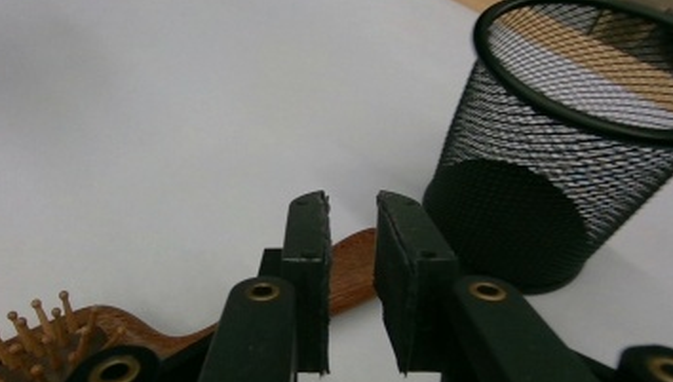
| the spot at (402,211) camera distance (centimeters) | 9 |
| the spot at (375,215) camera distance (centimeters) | 22 |
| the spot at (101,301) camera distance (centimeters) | 17 |
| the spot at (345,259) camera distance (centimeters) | 18 |
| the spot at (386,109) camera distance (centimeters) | 27 |
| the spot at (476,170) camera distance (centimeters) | 17 |
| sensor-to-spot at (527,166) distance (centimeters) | 15 |
